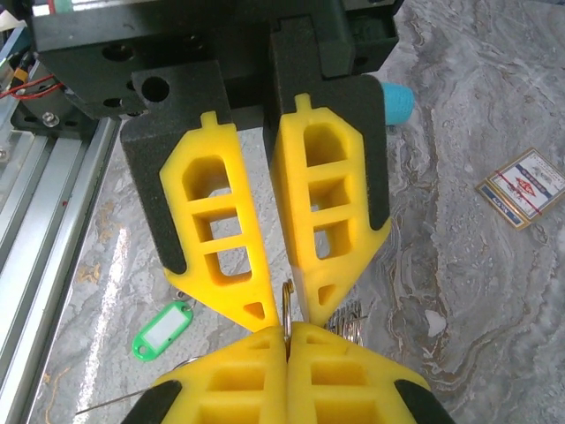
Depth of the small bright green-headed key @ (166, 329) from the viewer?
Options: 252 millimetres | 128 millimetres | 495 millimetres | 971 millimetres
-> 252 millimetres
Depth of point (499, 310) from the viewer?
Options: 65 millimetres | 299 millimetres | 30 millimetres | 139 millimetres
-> 299 millimetres
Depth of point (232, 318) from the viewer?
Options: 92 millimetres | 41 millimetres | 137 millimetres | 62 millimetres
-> 92 millimetres
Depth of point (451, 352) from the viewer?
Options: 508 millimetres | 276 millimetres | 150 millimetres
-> 276 millimetres
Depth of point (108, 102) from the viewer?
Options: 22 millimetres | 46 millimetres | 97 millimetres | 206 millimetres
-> 97 millimetres
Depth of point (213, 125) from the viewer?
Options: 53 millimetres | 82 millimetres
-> 82 millimetres
